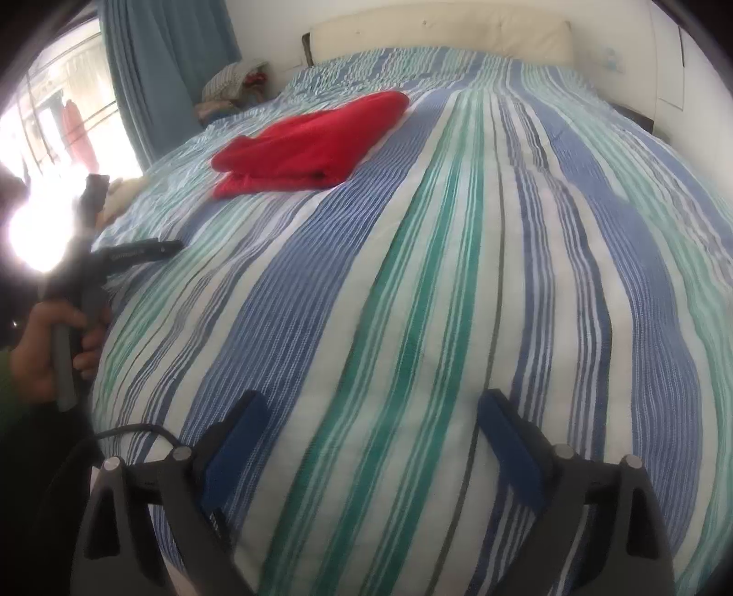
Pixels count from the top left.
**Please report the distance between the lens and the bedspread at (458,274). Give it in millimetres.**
Roughly 129 mm from the viewpoint.

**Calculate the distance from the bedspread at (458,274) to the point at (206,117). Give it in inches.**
About 90.8 in, straight-line.

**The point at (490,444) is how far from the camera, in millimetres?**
It's 84 mm away.

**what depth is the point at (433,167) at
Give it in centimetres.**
Its depth is about 20.6 cm.

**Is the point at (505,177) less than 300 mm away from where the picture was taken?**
Yes

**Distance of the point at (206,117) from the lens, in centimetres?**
143.9 cm, roughly.

